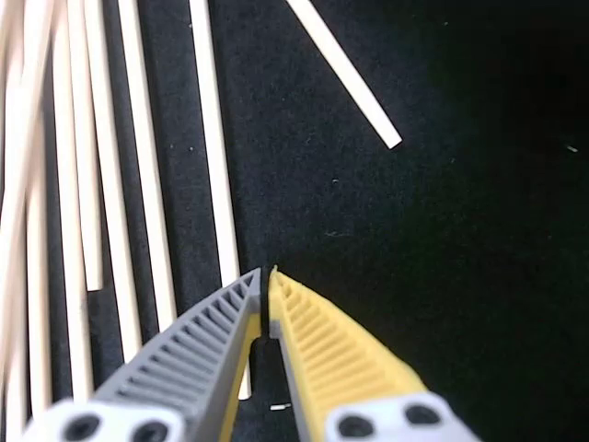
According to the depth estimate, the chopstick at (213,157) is 14 cm from the camera.
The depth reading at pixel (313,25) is 14 cm.
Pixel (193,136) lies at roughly 15 cm from the camera.
